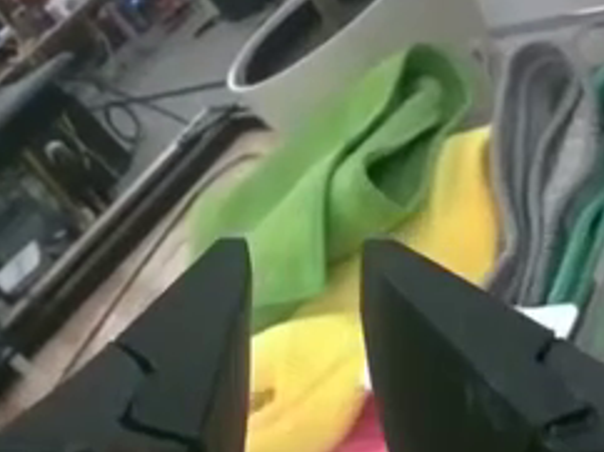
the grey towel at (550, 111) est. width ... 3 cm
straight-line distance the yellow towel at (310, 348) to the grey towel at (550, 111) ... 10 cm
